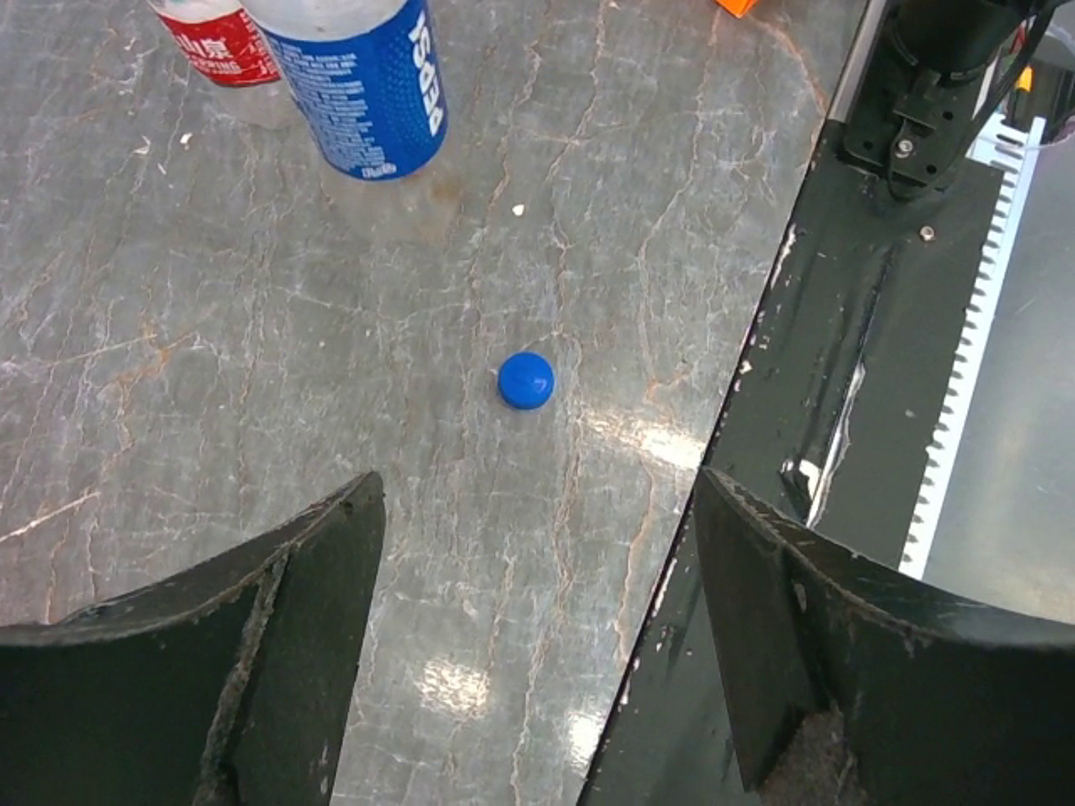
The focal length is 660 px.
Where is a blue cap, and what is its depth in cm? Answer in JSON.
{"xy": [524, 382], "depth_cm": 35.3}
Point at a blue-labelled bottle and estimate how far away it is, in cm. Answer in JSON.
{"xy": [356, 59], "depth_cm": 22.4}
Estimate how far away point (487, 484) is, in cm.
35.2
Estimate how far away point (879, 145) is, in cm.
39.5
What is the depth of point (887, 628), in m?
0.071
